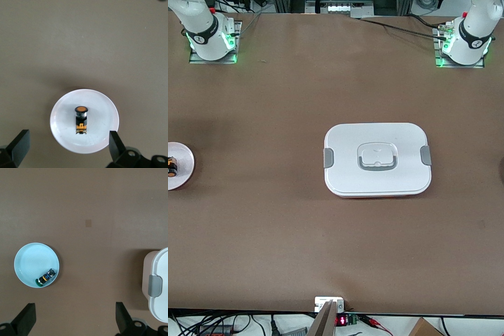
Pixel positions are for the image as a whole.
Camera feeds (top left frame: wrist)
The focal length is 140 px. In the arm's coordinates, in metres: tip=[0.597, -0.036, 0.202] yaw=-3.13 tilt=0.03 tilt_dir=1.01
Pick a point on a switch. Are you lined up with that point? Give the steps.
Switch: at (81, 119)
Spot straight below the gripper: (75, 96)
Offset right in the image ≈ 0.014 m
Offset up in the image ≈ -0.057 m
Image right, in the arm's axes = (cos(yaw), sin(yaw)) = (cos(-3.13), sin(-3.13)) = (-1.000, -0.012)
Image up, in the arm's axes = (-sin(yaw), cos(yaw)) = (0.012, -1.000)
Move = offset right × image right + offset up × image up = 0.014 × (-1.000, -0.012) + (-0.057) × (0.012, -1.000) = (-0.015, 0.057) m
New position = tip + move = (0.597, -0.036) + (-0.015, 0.057) = (0.582, 0.021) m
Distance to move = √((-0.015)² + 0.057²) = 0.059 m
Lined up (within 0.02 m)? 0.059 ≥ 0.02, so no
